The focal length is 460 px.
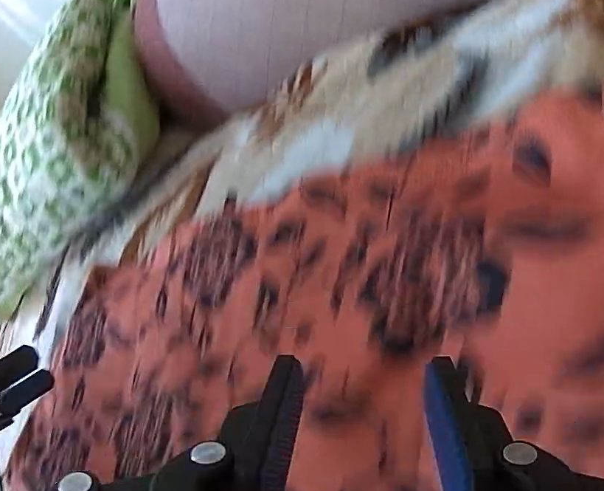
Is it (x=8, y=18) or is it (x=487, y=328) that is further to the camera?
(x=8, y=18)

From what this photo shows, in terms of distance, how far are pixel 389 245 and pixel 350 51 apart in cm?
25.5

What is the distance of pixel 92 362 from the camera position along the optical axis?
14.20 inches

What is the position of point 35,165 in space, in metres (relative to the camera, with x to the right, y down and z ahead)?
(-0.340, -0.099, 0.498)

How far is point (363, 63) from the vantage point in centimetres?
37.8

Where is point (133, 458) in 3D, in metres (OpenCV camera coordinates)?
(-0.119, 0.143, 0.271)

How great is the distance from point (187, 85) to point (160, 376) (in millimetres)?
359

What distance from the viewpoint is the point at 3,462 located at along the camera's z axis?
0.477 m

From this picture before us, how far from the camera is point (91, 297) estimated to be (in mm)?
424

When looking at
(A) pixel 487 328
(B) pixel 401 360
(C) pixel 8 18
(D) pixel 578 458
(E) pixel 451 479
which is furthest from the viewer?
(C) pixel 8 18

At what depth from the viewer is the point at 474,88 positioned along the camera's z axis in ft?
0.883

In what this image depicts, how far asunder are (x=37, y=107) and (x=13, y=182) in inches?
4.27

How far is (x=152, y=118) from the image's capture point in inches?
21.51

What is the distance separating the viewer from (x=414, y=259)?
208 millimetres

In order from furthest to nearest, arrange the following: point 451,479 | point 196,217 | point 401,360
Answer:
point 196,217
point 401,360
point 451,479

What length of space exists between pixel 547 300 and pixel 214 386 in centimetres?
18.8

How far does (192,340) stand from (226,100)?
318mm

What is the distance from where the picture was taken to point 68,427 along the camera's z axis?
0.333 meters

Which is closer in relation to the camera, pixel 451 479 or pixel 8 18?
pixel 451 479

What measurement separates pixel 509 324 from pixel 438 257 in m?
0.053

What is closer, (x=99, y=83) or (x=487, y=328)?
(x=487, y=328)

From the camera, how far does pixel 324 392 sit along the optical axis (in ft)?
0.644

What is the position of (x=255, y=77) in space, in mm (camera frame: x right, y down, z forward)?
(-55, -185, 477)
